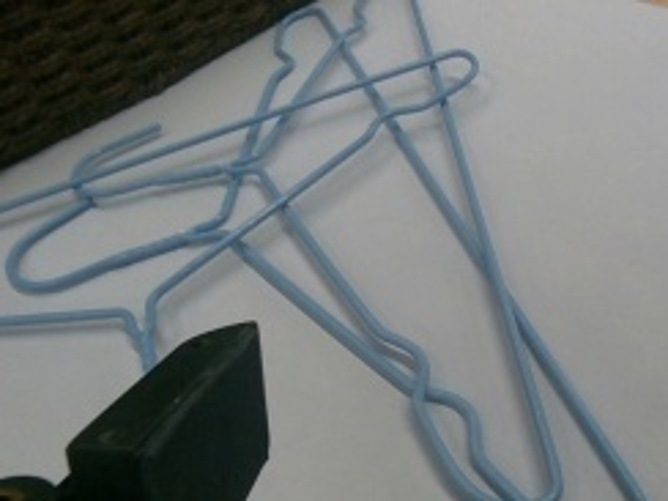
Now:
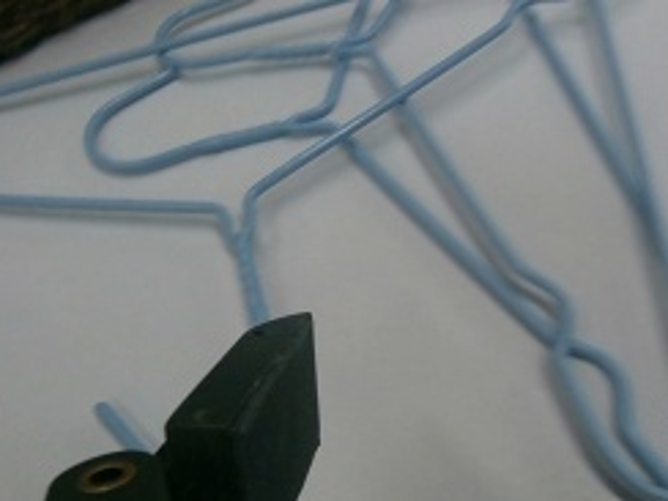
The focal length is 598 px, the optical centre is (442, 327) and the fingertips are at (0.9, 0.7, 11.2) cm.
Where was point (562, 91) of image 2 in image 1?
[421, 184]
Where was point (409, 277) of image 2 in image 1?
[291, 352]
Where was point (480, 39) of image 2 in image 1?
[350, 147]
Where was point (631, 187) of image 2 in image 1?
[475, 255]
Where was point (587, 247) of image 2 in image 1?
[441, 309]
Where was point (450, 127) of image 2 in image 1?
[327, 223]
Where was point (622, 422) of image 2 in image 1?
[475, 452]
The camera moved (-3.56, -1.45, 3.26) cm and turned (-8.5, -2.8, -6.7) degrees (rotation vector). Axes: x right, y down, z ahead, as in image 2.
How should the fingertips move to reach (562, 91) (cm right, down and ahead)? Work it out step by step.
In image 1: (421, 184)
Lens distortion: small
With the camera's turn undone = (421, 184) rotated by (8.5, 2.8, 6.7) degrees = (473, 86)
Disparity in x = 473 − 562 = -89 px
Pixels from centre = 473 − 442 = 31 px
Depth = (focal length × move right − pixels from centre × move ahead) ÷ disparity = (598 × (-3.56) − 31 × 3.26) ÷ (-89) = (-2128.88 − 101.06) ÷ (-89) = -2229.94 ÷ (-89) = 25.1 cm
Right of the camera = (x − centre x) × depth ÷ focal length = (562 − 442) × 25.1 ÷ 598 = 5.0 cm
Down from the camera = (y − centre y) × depth ÷ focal length = (91 − 327) × 25.1 ÷ 598 = -9.9 cm
Offset = (right, down, depth) − fingertips = (5.0, -9.9, 25.1) − (0.9, 0.7, 11.2) = (4.1, -10.6, 13.9) cm
Is that point where the fingertips would close? no
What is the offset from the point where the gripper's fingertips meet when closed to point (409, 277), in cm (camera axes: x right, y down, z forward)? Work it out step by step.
In image 1: (291, 352)
Lens distortion: small
With the camera's turn undone = (291, 352) rotated by (8.5, 2.8, 6.7) degrees = (324, 247)
Disparity in x = 324 − 409 = -85 px
Pixels from centre = 324 − 442 = -118 px
Depth = (focal length × move right − pixels from centre × move ahead) ÷ disparity = (598 × (-3.56) − (-118) × 3.26) ÷ (-85) = (-2128.88 − (-384.68)) ÷ (-85) = -1744.2 ÷ (-85) = 20.5 cm
Right of the camera = (x − centre x) × depth ÷ focal length = (409 − 442) × 20.5 ÷ 598 = -1.1 cm
Down from the camera = (y − centre y) × depth ÷ focal length = (277 − 327) × 20.5 ÷ 598 = -1.7 cm
Offset = (right, down, depth) − fingertips = (-1.1, -1.7, 20.5) − (0.9, 0.7, 11.2) = (-2.0, -2.4, 9.3) cm
Is that point where the fingertips would close? no
